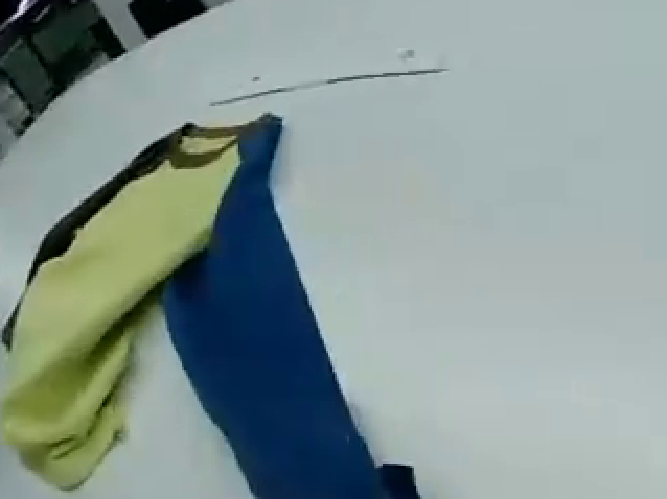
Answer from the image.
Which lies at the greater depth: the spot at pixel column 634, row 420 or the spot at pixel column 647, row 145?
The spot at pixel column 647, row 145
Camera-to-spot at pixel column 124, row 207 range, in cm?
41.8 centimetres
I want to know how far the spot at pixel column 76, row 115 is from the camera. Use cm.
99.8 centimetres
